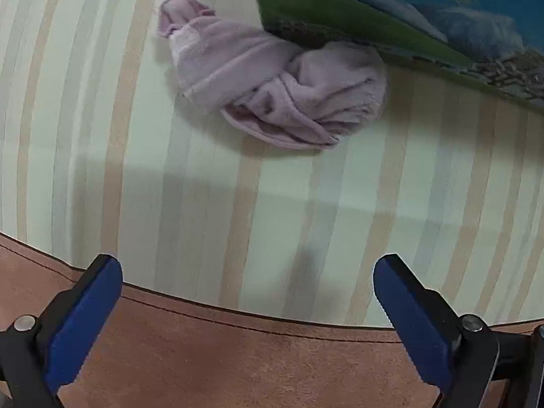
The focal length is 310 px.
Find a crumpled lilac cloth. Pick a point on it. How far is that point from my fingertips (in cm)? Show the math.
Where the fingertips would meet: at (245, 247), depth ≈ 13.1 cm
Crumpled lilac cloth: at (275, 84), depth ≈ 13.0 cm
Forward = object depth - fingertip depth = 13.0 - 13.1 = -0.1 cm
Right of the fingertips ≈ 1.3 cm
Down from the fingertips ≈ -6.9 cm
Distance = √(forward² + right² + down²) = √((-0.1)² + 1.3² + (-6.9)²) = 7.0 cm
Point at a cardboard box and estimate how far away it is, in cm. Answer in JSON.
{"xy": [448, 7], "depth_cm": 7.6}
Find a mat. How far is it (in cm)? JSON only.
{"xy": [40, 23], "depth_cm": 17.6}
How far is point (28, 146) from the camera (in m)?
0.181
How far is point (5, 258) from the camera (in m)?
0.189
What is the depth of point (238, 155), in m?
0.168
